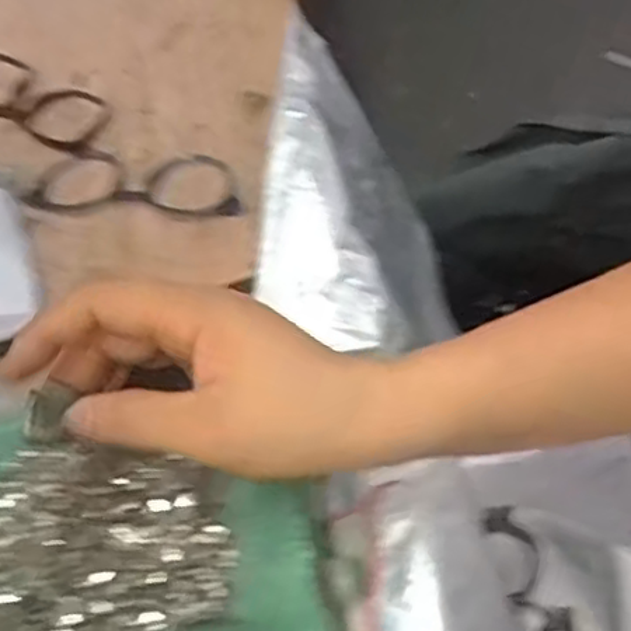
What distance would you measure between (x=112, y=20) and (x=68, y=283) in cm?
30.1

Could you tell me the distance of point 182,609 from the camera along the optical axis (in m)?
0.380

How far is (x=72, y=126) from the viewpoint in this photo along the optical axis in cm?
68.9

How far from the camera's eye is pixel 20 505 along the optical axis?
42.2 centimetres

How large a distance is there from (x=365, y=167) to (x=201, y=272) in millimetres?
192

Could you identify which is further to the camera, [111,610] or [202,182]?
[202,182]

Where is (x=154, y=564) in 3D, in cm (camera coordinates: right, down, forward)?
(-7.4, 11.5, 39.2)

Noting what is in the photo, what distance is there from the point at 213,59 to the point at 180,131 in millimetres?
105

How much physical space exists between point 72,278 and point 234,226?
11.3cm

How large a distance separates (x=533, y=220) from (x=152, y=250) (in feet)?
3.198

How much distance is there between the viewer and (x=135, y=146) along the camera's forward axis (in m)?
0.661

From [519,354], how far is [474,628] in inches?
6.35

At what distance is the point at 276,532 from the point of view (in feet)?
1.267

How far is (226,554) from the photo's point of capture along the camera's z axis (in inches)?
15.34

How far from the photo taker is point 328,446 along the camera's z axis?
0.327m

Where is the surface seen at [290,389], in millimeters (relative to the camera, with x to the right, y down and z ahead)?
(-9, 29, 329)

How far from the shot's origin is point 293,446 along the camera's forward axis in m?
0.326

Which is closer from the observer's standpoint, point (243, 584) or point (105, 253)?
point (243, 584)

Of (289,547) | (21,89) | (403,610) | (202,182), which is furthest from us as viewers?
(21,89)

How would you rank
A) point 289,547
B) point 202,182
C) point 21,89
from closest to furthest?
1. point 289,547
2. point 202,182
3. point 21,89

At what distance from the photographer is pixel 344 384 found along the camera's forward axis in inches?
13.11

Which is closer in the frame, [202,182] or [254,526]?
[254,526]

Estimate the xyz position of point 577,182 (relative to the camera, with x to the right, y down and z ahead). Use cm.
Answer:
(44.8, -22.7, 141.9)
